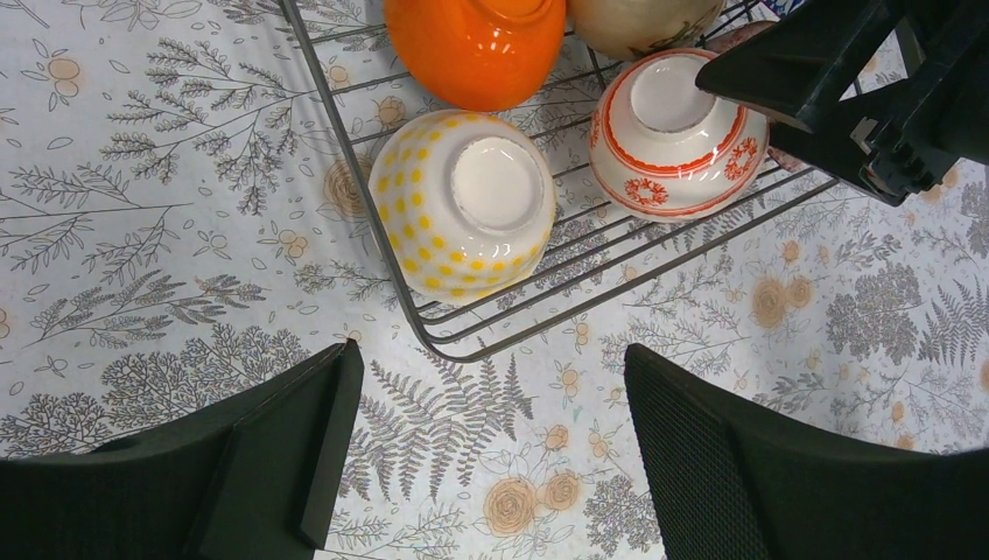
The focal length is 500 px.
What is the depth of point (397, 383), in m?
0.32
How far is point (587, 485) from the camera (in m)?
0.37
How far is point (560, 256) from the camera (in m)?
0.37
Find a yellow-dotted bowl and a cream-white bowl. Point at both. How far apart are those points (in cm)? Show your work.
Yellow-dotted bowl: pixel (462, 180), depth: about 26.0 cm
Cream-white bowl: pixel (678, 140), depth: about 28.0 cm
Gap in the image plane: about 12.2 cm
Depth gap = 28.0 - 26.0 = 2.0 cm
Total distance = sqrt(gap in the image plane^2 + depth gap^2) = sqrt(12.2^2 + 2.0^2) = 12.4 cm
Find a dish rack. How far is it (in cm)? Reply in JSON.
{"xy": [612, 251], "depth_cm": 38.6}
